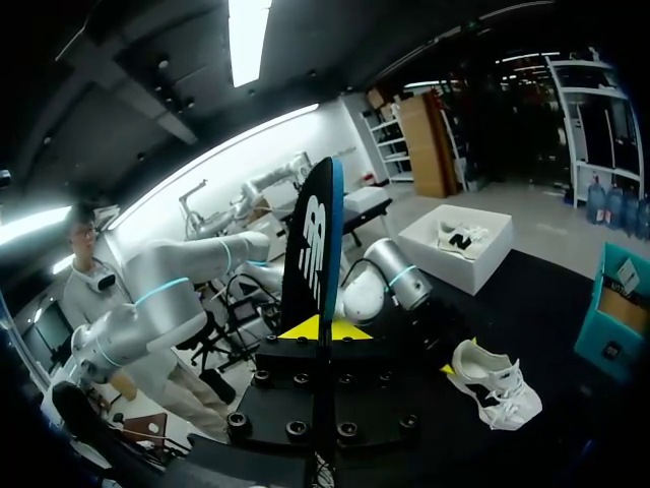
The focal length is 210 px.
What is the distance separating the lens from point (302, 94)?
428.4cm

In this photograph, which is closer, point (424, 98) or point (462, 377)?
point (462, 377)

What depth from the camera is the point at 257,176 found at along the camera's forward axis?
4.769 feet

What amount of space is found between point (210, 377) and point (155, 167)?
4817mm

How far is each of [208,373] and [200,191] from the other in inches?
159.35

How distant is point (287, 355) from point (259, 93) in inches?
211.52

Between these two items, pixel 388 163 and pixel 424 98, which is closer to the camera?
pixel 424 98

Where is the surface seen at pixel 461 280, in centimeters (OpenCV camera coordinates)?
(43.3, 12.9, 58.4)

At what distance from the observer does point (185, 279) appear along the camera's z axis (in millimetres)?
318

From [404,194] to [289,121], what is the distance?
120.83 inches

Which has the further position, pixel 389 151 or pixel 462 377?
pixel 389 151

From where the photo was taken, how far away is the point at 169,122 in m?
2.34

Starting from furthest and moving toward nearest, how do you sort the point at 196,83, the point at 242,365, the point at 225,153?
the point at 225,153, the point at 196,83, the point at 242,365

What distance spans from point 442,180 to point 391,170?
2.25 meters

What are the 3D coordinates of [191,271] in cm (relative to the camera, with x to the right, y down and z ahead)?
(-26.9, 6.4, 36.5)

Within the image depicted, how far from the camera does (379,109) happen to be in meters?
4.46

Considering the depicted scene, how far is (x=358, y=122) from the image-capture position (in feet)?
15.57

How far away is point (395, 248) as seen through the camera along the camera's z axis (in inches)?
20.63

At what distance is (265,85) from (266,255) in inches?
186.30

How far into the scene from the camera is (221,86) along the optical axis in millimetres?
2841

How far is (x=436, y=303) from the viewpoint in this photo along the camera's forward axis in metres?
0.43

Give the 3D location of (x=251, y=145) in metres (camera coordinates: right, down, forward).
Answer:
(-1.698, -2.113, 4.321)

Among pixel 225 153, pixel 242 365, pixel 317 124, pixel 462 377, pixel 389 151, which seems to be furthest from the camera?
pixel 389 151
